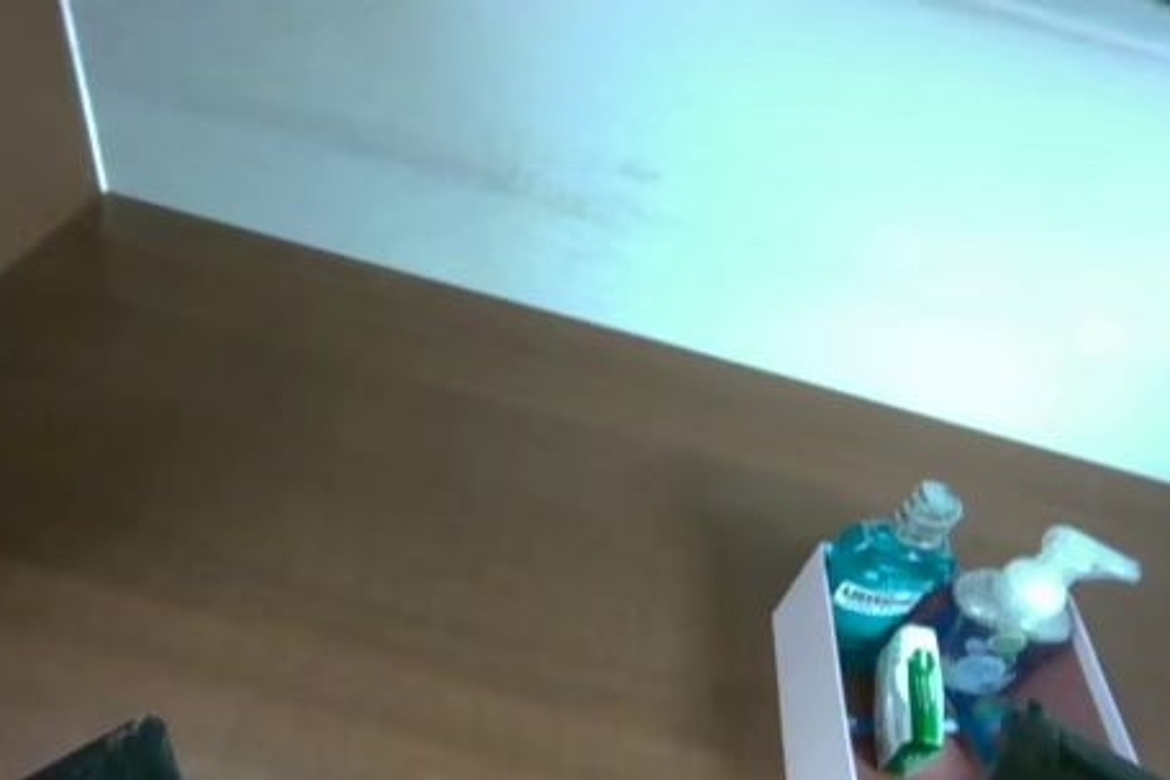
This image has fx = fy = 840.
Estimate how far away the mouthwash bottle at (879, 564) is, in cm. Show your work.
Actual span ≈ 6.6 cm
Edges: (844, 533), (919, 599)
Apparent span = √((919 − 844)² + (599 − 533)²) = 100 px
Distance from the camera = focal length × actual span ÷ apparent span = 840 × 6.6 ÷ 100 = 55.4 cm
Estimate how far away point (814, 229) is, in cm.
74.7
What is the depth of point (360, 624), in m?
0.564
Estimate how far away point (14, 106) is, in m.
0.675
